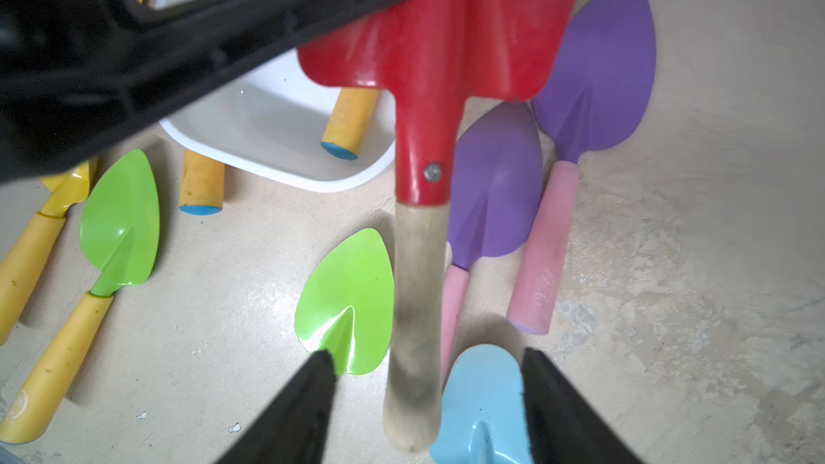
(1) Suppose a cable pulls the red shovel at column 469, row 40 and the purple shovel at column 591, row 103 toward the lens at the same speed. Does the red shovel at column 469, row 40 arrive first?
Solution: yes
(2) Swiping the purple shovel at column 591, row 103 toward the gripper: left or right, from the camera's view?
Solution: left
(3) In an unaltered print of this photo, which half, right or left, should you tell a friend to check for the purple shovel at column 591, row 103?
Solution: right
